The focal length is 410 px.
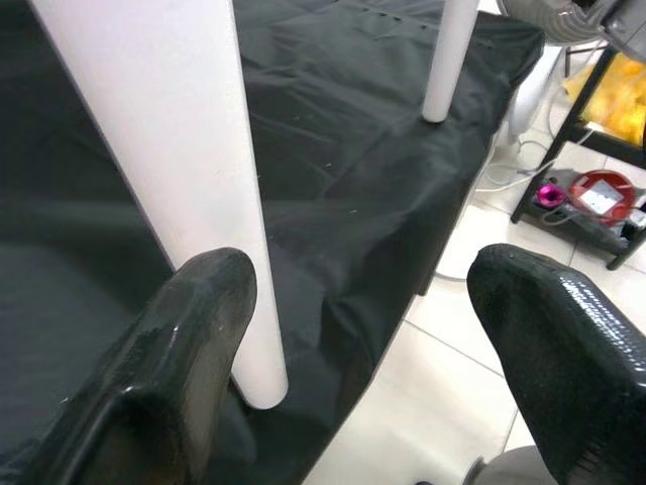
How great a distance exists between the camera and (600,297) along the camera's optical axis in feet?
0.218

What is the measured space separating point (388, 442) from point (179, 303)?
86.1 cm

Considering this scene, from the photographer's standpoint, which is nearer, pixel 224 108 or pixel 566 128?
pixel 224 108

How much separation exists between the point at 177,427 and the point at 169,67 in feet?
0.234

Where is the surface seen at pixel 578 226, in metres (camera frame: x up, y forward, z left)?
(0.039, 1.083, -0.668)

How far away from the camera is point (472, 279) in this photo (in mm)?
99

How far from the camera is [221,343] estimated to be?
7.5cm

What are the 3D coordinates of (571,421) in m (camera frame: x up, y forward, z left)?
(-0.029, 0.065, -0.039)

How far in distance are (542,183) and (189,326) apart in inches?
48.06

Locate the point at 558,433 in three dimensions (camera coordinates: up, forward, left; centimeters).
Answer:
(-3.2, 6.7, -3.8)

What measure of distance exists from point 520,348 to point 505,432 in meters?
0.887

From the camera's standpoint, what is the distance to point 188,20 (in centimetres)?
8.3

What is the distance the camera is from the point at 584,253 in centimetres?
109.2

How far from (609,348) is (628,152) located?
1.044 metres

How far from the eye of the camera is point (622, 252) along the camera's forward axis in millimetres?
1031

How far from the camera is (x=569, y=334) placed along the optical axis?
0.214ft

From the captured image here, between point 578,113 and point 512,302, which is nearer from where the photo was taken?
point 512,302

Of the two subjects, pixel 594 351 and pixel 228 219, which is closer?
pixel 594 351

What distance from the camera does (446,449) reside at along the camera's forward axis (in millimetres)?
809

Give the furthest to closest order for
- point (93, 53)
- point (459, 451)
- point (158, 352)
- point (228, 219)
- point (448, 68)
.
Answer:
point (459, 451), point (448, 68), point (228, 219), point (93, 53), point (158, 352)

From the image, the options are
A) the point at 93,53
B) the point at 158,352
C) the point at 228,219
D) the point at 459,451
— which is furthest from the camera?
the point at 459,451

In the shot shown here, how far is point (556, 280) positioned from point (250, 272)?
2.51 inches

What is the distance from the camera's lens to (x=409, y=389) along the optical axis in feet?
2.884
